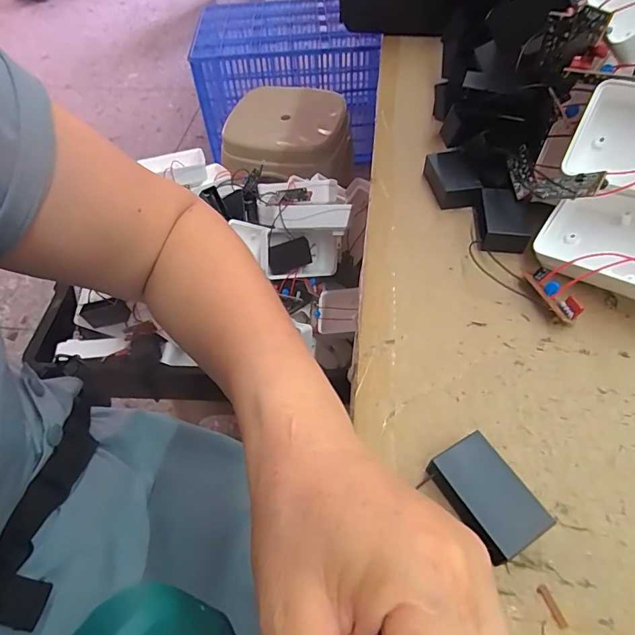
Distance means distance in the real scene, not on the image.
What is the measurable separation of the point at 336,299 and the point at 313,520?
398 millimetres

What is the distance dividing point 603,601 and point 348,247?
1.369 feet

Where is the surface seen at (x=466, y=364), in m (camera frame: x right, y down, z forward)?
(0.085, 0.027, 0.248)

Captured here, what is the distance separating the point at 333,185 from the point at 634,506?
1.393 ft

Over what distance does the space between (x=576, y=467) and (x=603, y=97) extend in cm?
21.9

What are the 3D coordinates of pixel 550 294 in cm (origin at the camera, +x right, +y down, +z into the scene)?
(14.2, -1.4, 26.4)

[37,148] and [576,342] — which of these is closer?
[37,148]

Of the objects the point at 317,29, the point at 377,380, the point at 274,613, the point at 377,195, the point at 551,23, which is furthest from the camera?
the point at 317,29

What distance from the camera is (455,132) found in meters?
0.329

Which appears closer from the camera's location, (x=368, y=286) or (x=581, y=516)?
(x=581, y=516)

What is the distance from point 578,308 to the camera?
252 millimetres

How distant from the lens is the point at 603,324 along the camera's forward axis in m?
0.261

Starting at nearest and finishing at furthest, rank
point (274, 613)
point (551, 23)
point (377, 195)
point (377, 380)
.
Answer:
point (274, 613) → point (377, 380) → point (551, 23) → point (377, 195)

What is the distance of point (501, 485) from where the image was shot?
0.193 m

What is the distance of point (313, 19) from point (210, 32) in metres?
0.391

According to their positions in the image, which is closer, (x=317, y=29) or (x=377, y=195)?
(x=377, y=195)

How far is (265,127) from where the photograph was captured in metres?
1.051

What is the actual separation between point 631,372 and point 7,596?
1.171 ft

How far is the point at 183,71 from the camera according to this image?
7.430 ft

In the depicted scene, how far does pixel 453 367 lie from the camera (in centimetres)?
24.7

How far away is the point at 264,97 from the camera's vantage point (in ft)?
3.671

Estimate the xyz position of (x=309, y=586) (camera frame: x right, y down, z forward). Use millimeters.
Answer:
(-2, 75, 121)

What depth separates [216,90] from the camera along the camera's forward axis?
60.44 inches
